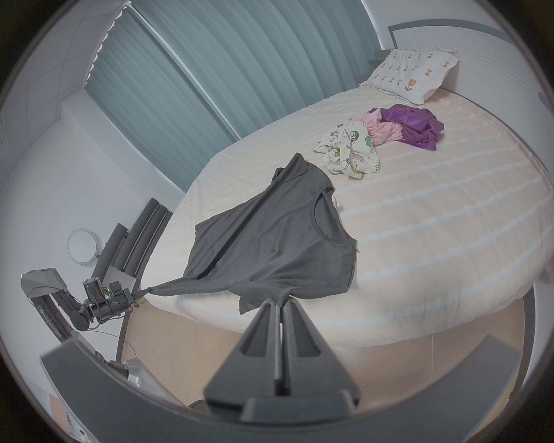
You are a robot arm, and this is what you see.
Estimate how far from the lens the spot at (227, 223) is. No need to be exact. Roughly 22 inches.
Determine the distance from the spot at (189, 161) to the spot at (145, 247). No need to be exact. Roughly 56 inches.
Give me the depth of the spot at (145, 247). No need to be exact. Roughly 68 inches.
Next, the distance between the spot at (172, 225) and the spot at (227, 223). No need to be exact. Roughly 25 inches.
How far from the camera would you say the spot at (297, 199) is? No need to be exact. Roughly 17 inches.
Distance, the spot at (155, 129) to the spot at (264, 227)? No need to be exact. Roughly 91 inches.
Is the spot at (172, 225) in excess of 60 inches from the lens? No.
From where this photo was taken, how far away is the spot at (155, 129)? No need to be exact. Roughly 59 inches.
